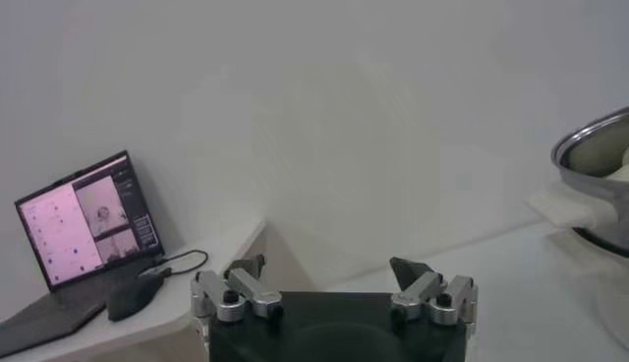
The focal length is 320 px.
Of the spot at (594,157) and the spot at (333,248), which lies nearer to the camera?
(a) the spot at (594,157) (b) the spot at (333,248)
(a) the spot at (594,157)
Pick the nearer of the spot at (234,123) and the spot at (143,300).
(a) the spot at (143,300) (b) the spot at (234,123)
(a) the spot at (143,300)
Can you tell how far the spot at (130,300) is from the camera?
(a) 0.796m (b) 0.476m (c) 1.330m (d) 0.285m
(b) 0.476m
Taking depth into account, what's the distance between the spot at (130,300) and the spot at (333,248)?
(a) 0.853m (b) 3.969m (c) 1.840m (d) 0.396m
(d) 0.396m
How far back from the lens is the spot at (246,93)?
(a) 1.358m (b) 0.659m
(b) 0.659m
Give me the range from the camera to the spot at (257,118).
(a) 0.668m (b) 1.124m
(a) 0.668m
